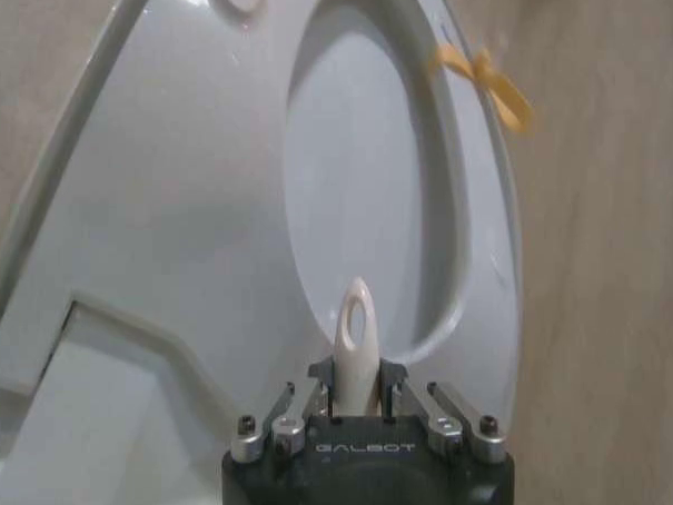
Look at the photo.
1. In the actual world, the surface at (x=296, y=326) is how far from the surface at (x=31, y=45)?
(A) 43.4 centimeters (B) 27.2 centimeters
A
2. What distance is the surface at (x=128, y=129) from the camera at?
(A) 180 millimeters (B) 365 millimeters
A
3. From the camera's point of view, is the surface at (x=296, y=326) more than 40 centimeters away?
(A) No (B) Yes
A
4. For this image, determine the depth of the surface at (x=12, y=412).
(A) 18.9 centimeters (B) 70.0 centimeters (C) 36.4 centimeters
A
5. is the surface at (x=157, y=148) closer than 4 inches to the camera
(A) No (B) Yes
A
